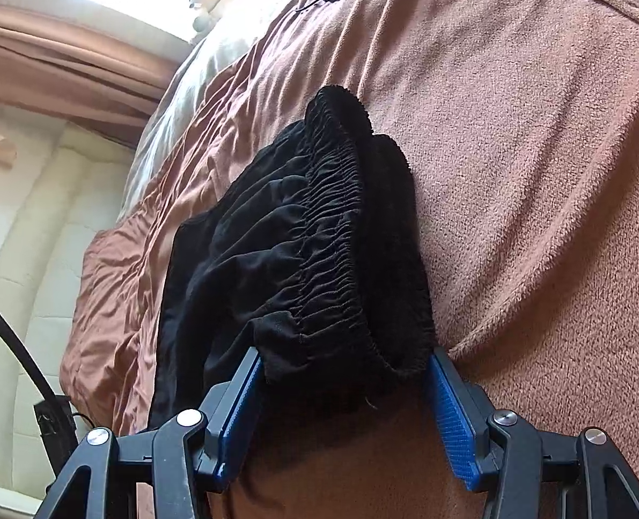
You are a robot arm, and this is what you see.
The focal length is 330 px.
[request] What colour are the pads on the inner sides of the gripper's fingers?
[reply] Bright blue
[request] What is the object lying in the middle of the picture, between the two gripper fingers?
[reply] It is a piece of dark fabric, apparently a folded garment with a gathered elastic edge.
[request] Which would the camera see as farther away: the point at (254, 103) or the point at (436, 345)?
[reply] the point at (254, 103)
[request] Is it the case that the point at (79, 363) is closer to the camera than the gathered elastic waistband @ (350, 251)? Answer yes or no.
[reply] no
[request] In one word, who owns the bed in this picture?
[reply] Unknown
